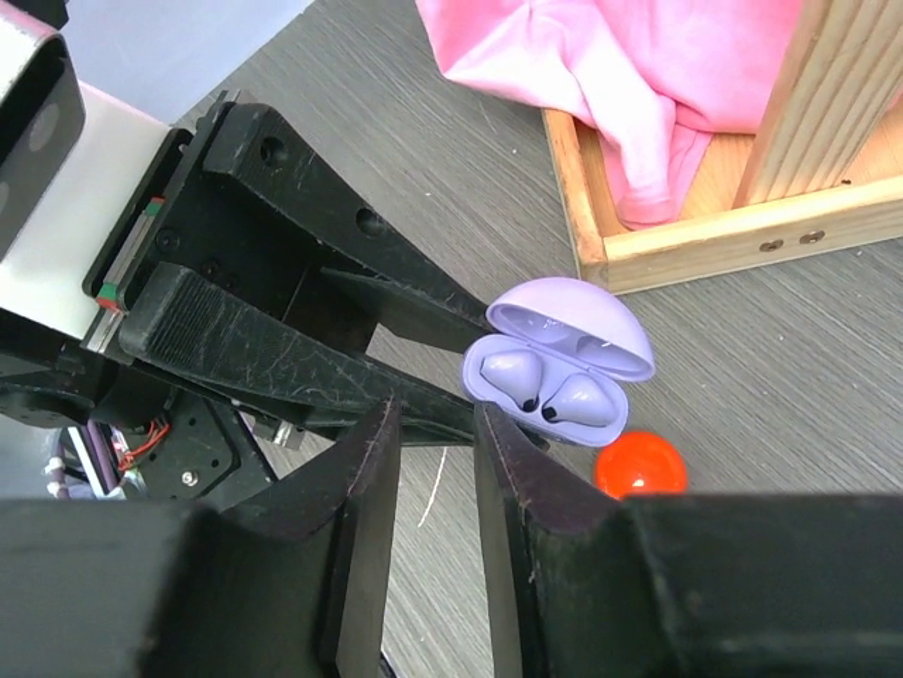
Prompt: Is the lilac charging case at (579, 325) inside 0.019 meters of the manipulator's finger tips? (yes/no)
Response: No

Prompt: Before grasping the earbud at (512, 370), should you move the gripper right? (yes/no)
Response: Yes

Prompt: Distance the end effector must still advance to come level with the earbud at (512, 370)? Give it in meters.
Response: 0.008 meters

